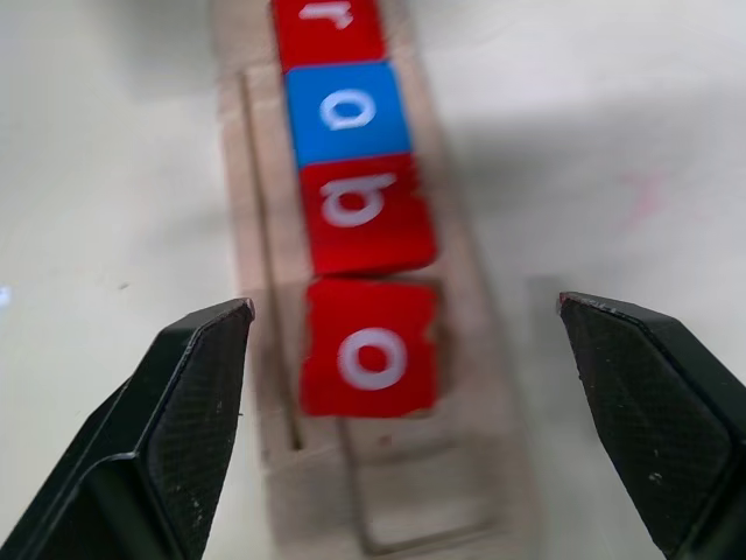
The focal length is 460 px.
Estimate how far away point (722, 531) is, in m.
0.060
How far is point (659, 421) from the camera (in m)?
0.068
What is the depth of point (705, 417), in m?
0.060
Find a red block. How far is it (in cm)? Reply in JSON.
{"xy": [368, 366], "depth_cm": 10.5}
